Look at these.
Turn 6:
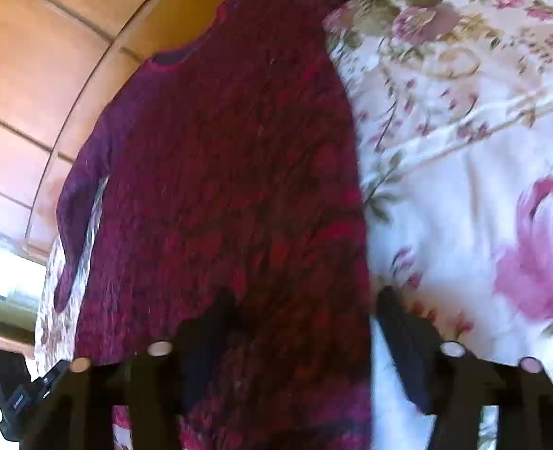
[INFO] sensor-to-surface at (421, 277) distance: 11.6 cm
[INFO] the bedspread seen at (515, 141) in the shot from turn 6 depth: 10.3 cm
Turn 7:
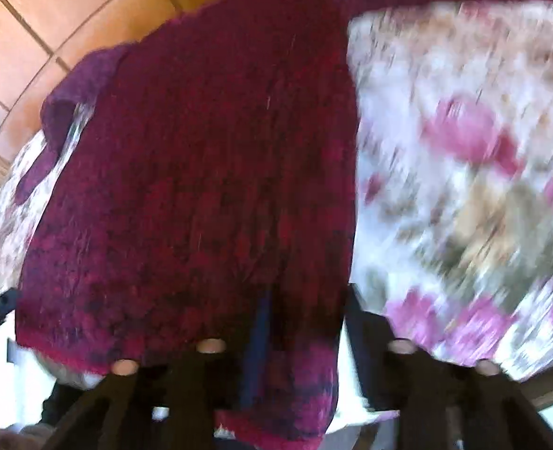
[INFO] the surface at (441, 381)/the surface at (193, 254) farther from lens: the surface at (193, 254)
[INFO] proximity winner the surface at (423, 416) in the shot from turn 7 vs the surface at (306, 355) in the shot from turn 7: the surface at (423, 416) in the shot from turn 7
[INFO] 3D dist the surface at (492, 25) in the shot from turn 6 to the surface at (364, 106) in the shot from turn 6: 12.7 cm
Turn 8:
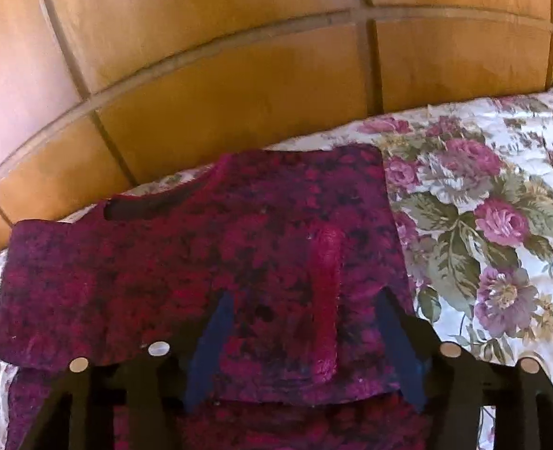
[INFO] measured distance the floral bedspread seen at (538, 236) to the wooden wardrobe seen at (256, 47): 36.6 cm
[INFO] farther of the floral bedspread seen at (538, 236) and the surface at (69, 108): the surface at (69, 108)
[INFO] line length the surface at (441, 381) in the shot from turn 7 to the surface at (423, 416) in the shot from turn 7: 1.3 cm
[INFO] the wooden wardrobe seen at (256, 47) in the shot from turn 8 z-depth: 31.2 cm
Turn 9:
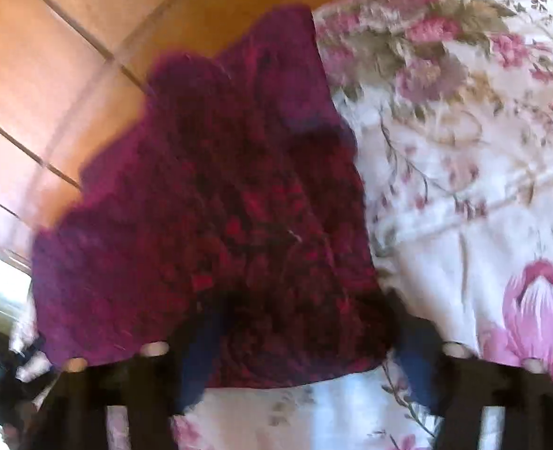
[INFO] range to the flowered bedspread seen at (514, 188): 10.4 cm
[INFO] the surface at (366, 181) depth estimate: 15.8 cm
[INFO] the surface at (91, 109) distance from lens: 49.2 cm
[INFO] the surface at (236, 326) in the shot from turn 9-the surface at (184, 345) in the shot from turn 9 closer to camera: the surface at (184, 345) in the shot from turn 9
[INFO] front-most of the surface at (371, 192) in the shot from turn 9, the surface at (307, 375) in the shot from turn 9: the surface at (307, 375) in the shot from turn 9
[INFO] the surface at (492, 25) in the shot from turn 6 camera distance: 12.8 cm
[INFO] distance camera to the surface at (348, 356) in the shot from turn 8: 13.3 cm
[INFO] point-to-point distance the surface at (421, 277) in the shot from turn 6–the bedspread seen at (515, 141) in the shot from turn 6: 8.5 cm
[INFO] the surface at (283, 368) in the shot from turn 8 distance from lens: 13.3 cm
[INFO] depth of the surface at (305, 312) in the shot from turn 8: 14.6 cm
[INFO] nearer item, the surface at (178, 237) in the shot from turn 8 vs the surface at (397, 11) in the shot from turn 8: the surface at (178, 237) in the shot from turn 8
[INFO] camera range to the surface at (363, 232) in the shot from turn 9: 13.0 cm
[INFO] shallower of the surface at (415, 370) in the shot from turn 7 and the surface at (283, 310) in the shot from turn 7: the surface at (415, 370) in the shot from turn 7
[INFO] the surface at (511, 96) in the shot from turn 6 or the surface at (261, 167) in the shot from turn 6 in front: the surface at (511, 96) in the shot from turn 6
